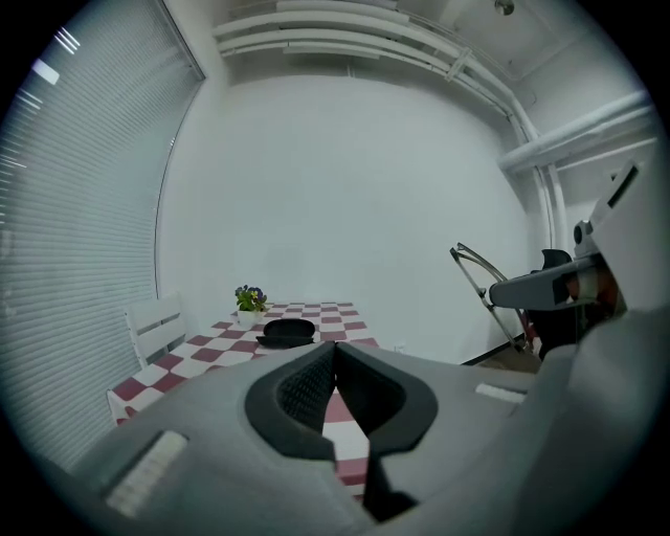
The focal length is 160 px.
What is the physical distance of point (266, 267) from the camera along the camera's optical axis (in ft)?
2.837

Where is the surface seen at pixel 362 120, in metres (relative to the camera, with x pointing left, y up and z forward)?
(-0.191, 1.019, 0.864)

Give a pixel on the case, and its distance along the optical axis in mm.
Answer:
(288, 330), 507 mm

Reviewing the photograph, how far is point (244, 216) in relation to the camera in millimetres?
833

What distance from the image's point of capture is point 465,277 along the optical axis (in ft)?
3.270

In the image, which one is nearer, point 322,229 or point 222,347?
point 222,347

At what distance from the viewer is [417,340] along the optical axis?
982 mm

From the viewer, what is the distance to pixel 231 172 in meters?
0.802

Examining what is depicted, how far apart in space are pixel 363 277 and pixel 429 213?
63.1 cm

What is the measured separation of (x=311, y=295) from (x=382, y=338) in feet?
1.773

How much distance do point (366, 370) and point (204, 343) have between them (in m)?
0.553

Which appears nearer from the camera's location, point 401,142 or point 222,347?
point 222,347

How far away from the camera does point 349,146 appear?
34.12 inches

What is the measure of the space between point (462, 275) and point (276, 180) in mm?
1421

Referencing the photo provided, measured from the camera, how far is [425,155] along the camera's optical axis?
0.918 m

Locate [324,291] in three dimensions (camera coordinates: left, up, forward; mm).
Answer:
(66, -144, 901)

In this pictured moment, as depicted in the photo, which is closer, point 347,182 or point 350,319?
point 350,319

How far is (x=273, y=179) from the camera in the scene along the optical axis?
0.836 m
